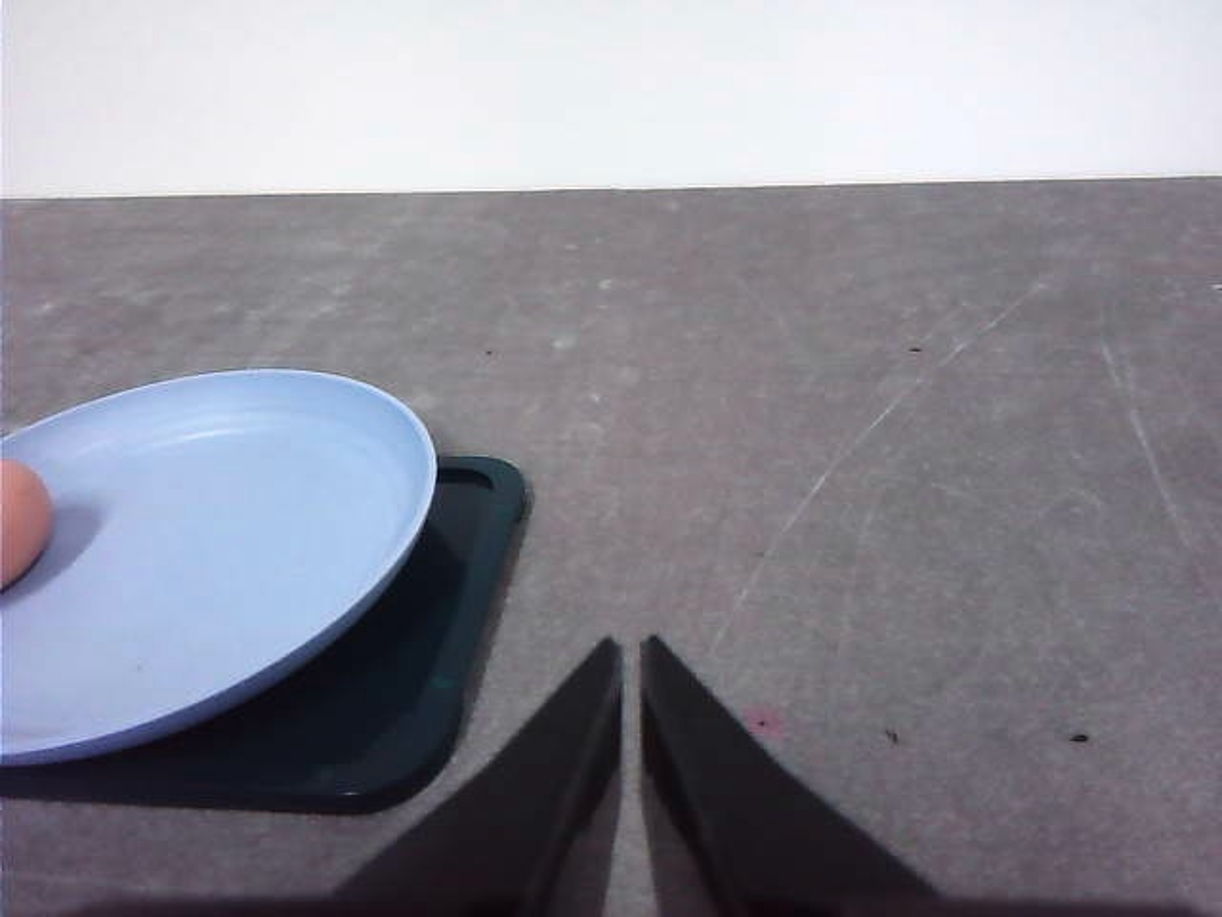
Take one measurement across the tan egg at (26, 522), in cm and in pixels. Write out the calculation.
Real size ≈ 3.7 cm
Endpoints: (26, 467), (26, 570)
Size in the image = 570 − 467 = 103 px
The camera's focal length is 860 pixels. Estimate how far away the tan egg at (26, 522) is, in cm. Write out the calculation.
Depth = focal length × real size / size in the image = 860 × 3.7 / 103 = 30.9 cm
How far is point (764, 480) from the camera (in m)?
0.36
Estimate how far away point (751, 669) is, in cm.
27.3
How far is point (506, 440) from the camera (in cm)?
39.1
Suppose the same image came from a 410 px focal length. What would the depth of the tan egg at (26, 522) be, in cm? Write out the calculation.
Depth = focal length × real size / size in the image = 410 × 3.7 / 103 = 14.7 cm
